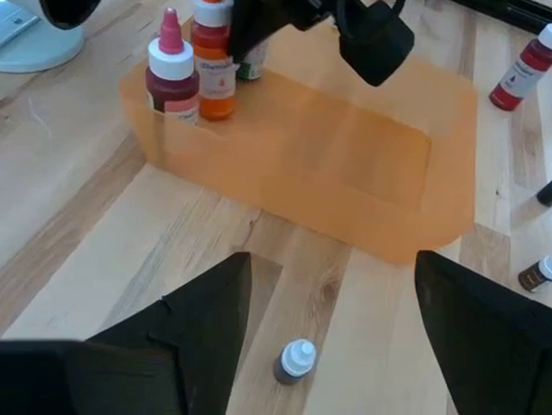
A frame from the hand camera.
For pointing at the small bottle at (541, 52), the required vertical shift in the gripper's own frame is up.
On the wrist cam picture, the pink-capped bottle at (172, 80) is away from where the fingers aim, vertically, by 0.05 m up.
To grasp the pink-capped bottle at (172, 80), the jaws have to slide left.
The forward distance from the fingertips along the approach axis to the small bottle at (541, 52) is 0.35 m.
